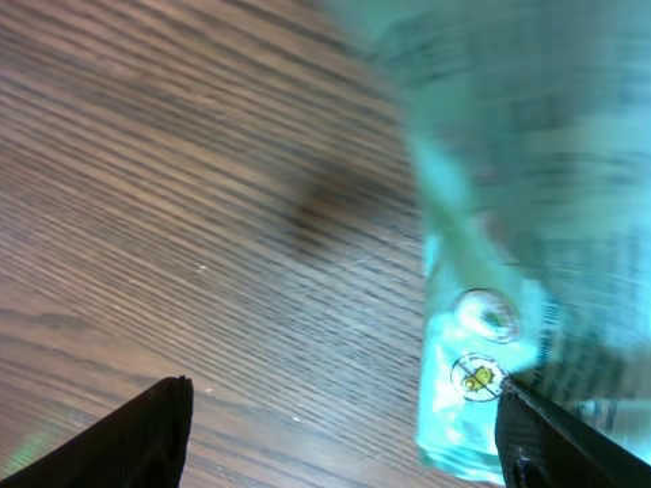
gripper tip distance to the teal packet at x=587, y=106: 0.08 metres
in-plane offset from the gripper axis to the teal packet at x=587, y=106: right 0.05 metres, up 0.06 metres
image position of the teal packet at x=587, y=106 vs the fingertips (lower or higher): higher
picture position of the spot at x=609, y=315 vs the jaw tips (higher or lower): higher
